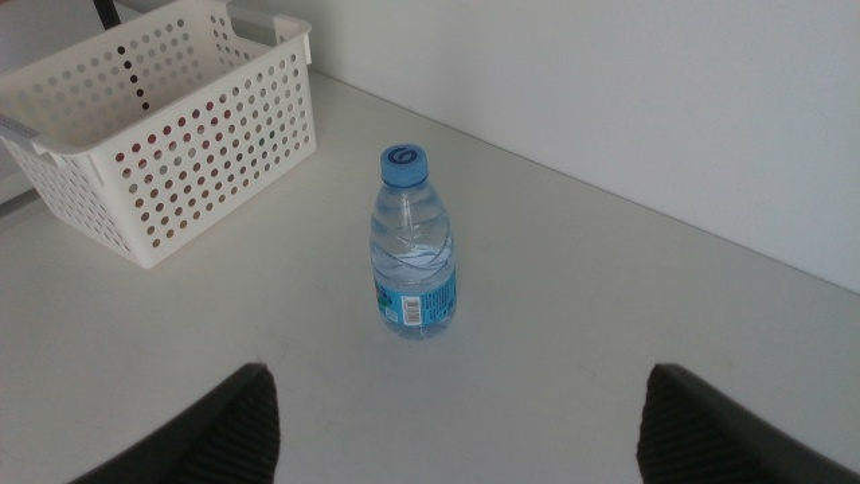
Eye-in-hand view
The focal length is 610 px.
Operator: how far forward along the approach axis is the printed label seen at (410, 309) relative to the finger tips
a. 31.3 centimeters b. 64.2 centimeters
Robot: a
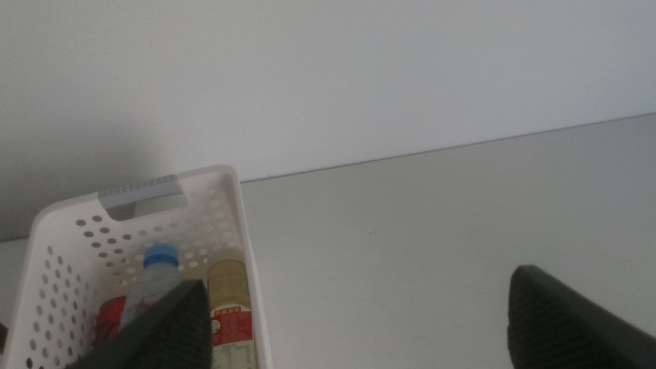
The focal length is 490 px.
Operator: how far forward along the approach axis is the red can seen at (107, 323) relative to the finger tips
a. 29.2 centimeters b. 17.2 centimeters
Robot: a
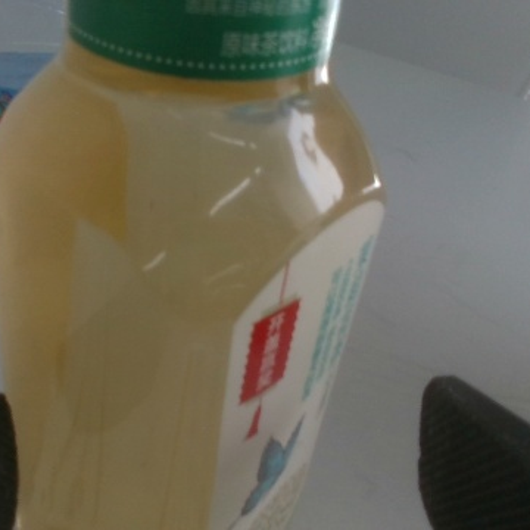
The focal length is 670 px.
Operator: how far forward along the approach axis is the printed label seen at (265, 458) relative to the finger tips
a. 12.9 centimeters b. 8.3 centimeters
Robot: b
